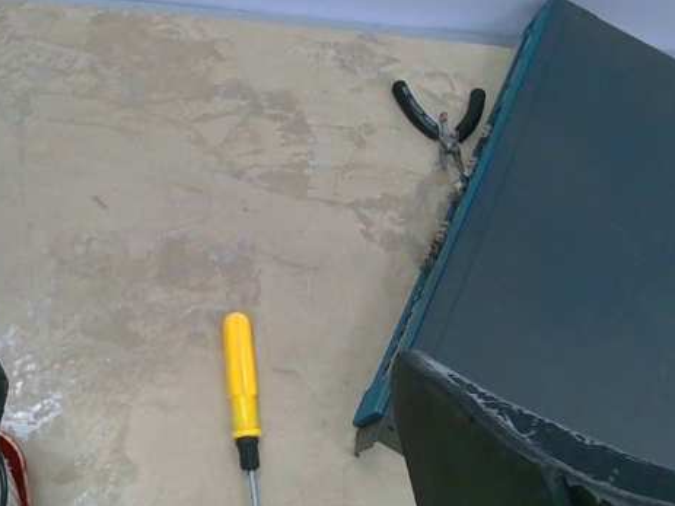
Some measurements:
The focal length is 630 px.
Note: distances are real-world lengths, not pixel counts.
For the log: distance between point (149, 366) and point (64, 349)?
~5.5 centimeters.
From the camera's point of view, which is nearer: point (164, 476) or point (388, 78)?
Point (164, 476).
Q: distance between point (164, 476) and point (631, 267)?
~36.2 centimeters.
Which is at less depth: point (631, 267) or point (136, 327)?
Point (136, 327).
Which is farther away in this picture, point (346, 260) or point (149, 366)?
Point (346, 260).
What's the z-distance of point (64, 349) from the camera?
~37.3 centimeters.
